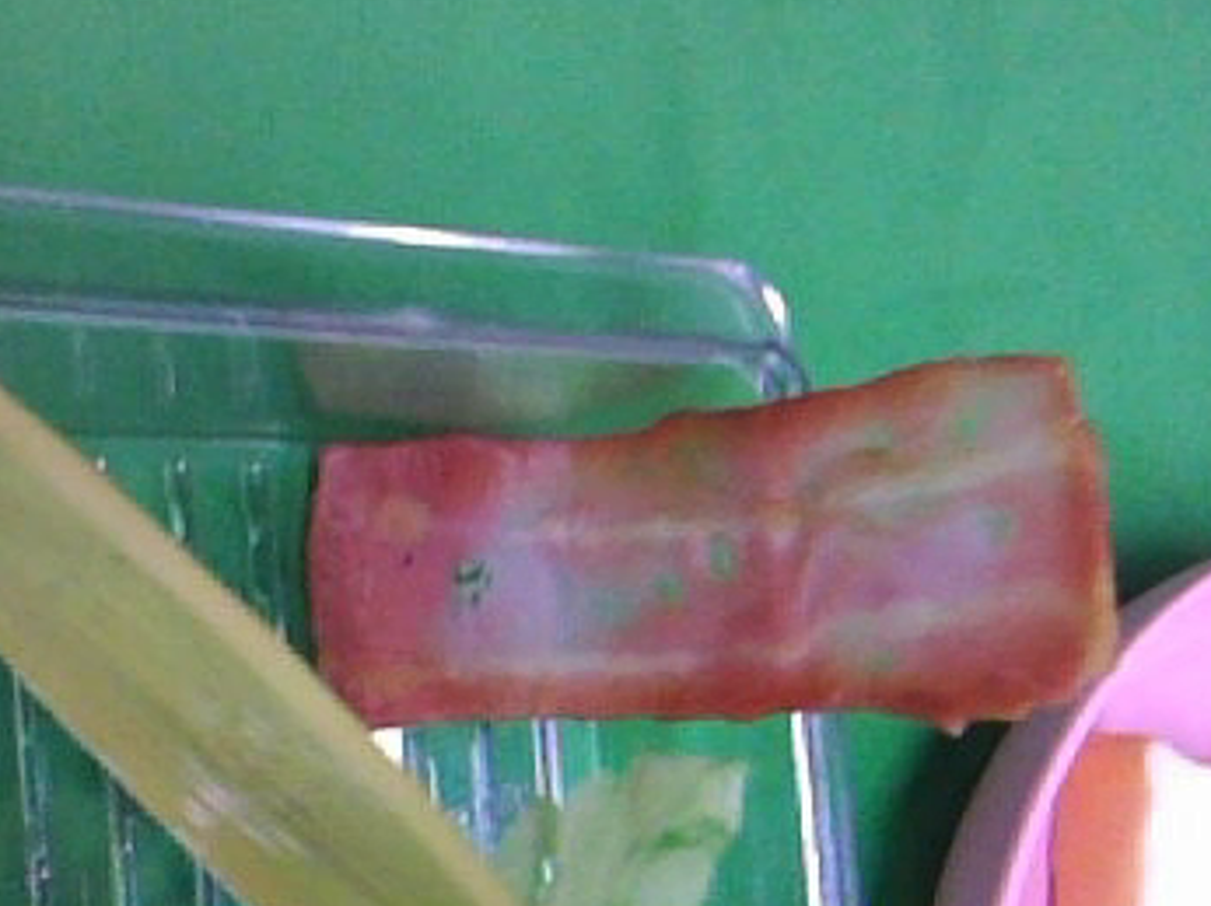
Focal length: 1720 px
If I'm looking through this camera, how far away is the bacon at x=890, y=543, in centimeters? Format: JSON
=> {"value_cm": 21.9}
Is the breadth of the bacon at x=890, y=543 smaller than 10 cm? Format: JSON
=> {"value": true}
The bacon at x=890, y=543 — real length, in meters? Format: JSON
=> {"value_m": 0.108}
